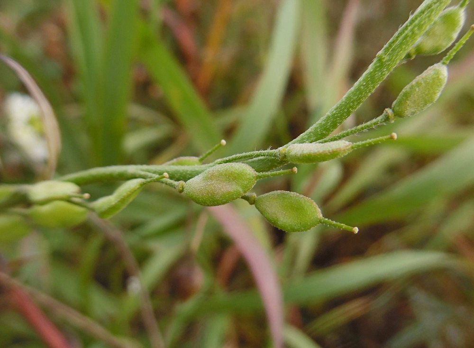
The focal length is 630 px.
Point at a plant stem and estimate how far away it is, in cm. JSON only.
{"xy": [363, 126], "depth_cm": 5.6}
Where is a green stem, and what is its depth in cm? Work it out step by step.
Pixel: (133, 173)
Opposite edges: (59, 178), (210, 166)
Size in pixels = √((210 − 59)² + (178 − 166)²) = 151 px
True size ≈ 1.5 cm
Depth = focal length × true size / size in pixels = 630 × 1.5 / 151 = 6.3 cm
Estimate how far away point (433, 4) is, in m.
0.06
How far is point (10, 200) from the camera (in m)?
0.08
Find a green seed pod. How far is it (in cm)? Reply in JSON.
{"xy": [315, 151], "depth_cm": 5.3}
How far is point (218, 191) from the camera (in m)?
0.06
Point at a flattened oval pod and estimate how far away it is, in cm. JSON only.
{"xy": [221, 184], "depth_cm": 5.7}
